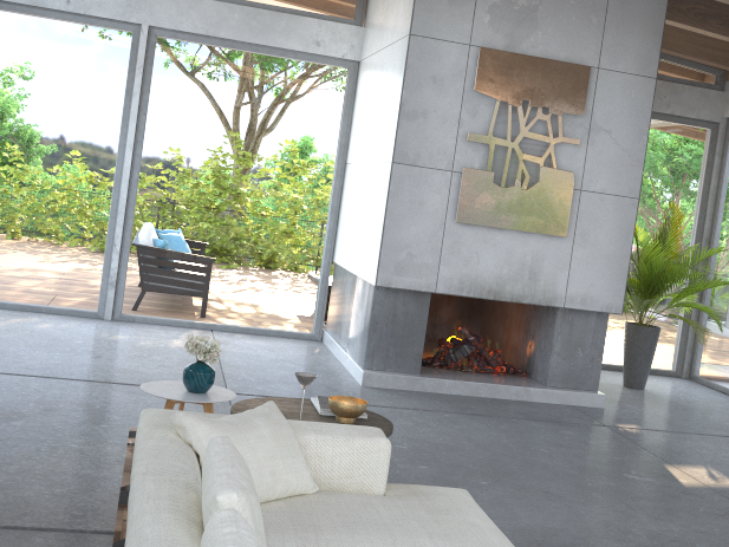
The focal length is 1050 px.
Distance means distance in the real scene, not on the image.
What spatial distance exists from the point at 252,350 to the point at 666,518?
4.46 m

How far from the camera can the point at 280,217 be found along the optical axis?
992cm

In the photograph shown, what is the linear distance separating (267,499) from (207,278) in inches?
246

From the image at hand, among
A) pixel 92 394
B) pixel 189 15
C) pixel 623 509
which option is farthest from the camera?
pixel 189 15

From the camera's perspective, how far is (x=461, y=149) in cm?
796

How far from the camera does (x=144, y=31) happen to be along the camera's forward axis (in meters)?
9.48

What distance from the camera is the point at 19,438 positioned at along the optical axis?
17.7 feet

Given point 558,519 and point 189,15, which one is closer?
point 558,519

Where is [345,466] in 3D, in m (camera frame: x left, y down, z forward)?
(0.07, 0.75, 4.11)

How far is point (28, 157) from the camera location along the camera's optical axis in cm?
947

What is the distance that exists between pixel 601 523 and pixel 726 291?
18.9ft

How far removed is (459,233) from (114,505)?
4.12 m

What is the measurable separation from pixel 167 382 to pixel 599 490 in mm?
2561

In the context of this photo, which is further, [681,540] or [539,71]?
[539,71]

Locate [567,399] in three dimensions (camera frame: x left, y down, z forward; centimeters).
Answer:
(-163, 101, 832)

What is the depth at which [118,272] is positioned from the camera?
967 cm

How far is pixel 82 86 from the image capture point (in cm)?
948

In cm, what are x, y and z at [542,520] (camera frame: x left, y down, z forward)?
(-87, 120, 507)

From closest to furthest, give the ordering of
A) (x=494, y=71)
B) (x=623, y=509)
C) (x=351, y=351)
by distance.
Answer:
(x=623, y=509)
(x=494, y=71)
(x=351, y=351)

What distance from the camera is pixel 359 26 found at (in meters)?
9.81

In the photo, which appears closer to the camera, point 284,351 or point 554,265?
point 554,265

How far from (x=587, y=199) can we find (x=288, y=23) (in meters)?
3.37

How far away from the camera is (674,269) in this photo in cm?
910
